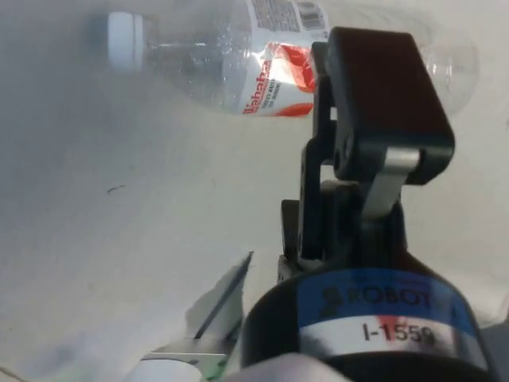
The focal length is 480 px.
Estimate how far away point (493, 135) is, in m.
0.436
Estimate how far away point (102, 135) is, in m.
0.348
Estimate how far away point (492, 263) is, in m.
0.596
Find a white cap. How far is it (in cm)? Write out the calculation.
Pixel: (126, 36)
Edges: (107, 41), (143, 41)
Size in pixels = 143 - 107 = 36 px
True size ≈ 1.9 cm
Depth = focal length × true size / size in pixels = 480 × 1.9 / 36 = 25.3 cm
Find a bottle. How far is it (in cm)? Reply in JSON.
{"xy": [235, 55], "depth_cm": 26.1}
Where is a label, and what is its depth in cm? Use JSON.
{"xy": [280, 79], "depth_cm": 27.2}
